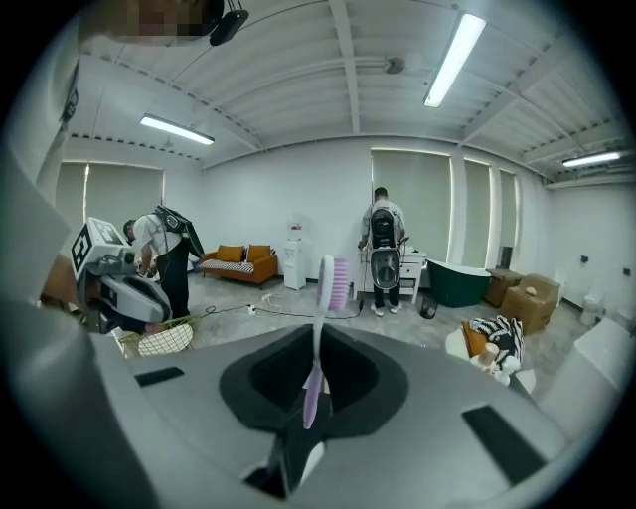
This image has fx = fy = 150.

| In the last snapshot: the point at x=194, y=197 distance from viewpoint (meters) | 2.93 |
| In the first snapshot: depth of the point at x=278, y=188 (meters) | 2.67 |
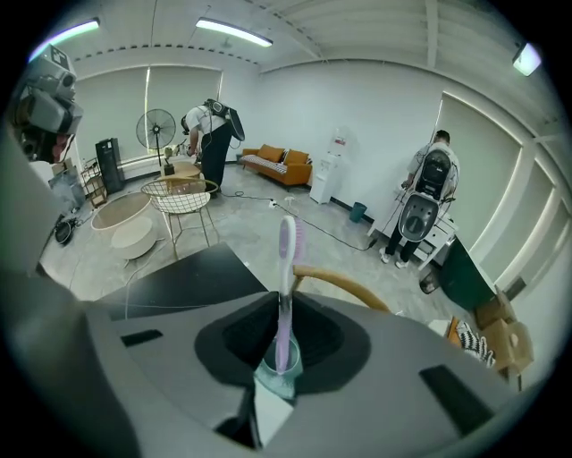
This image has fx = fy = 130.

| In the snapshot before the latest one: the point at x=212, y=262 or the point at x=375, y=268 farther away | point at x=212, y=262 |
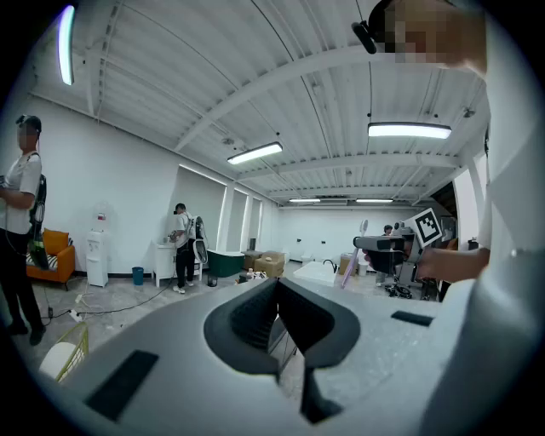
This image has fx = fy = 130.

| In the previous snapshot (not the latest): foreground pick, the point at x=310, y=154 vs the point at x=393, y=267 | point at x=393, y=267 |
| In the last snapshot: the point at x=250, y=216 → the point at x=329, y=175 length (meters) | 2.97 |
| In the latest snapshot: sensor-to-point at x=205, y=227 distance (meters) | 3.13 |
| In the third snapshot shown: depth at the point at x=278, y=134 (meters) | 1.88 |
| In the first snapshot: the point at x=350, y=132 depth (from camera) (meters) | 2.03 |
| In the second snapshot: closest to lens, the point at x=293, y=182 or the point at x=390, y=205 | point at x=390, y=205 |
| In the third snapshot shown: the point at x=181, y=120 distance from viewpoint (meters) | 1.53 |
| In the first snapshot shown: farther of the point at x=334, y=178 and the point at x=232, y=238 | point at x=232, y=238 |
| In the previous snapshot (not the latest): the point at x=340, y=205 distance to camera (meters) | 2.45 |
